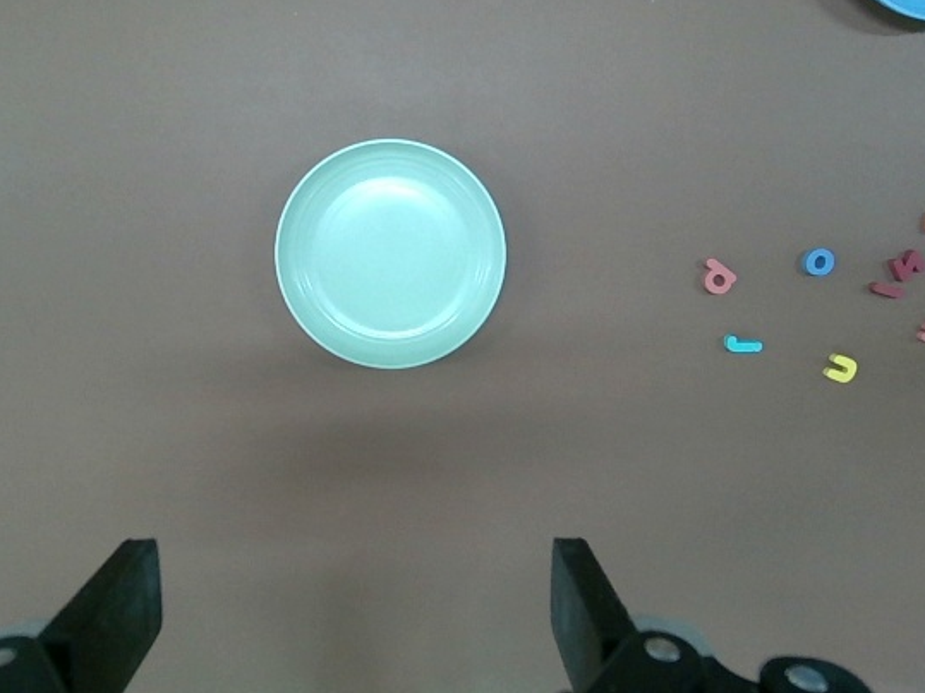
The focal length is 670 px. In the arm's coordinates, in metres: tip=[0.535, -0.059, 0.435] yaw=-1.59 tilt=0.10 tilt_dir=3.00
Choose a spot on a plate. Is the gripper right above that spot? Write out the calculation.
Plate: at (388, 234)
Spot straight below the gripper: (394, 281)
Error right in the picture ≈ -0.004 m
Error up in the picture ≈ 0.042 m
Picture right, in the arm's axes = (cos(yaw), sin(yaw)) = (cos(-1.59), sin(-1.59)) = (-0.019, -1.000)
Picture up, in the arm's axes = (-sin(yaw), cos(yaw)) = (1.000, -0.019)
Move = error right × picture right + error up × picture up = -0.004 × (-0.019, -1.000) + 0.042 × (1.000, -0.019) = (0.042, 0.003) m
New position = tip + move = (0.535, -0.059) + (0.042, 0.003) = (0.577, -0.056) m
Length of the move = √(0.042² + 0.003²) = 0.042 m
Lined up (within 0.02 m)? 0.042 ≥ 0.02, so no
